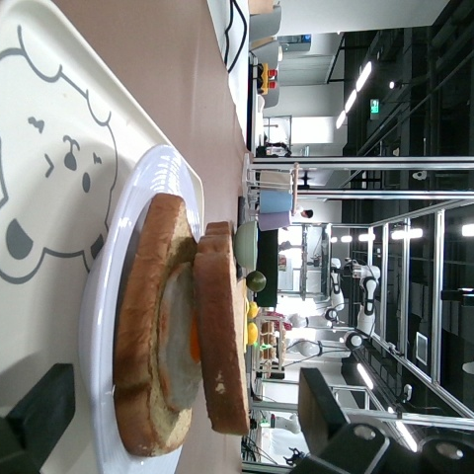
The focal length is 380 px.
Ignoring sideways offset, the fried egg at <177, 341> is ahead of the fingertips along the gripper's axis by 4.6 cm.
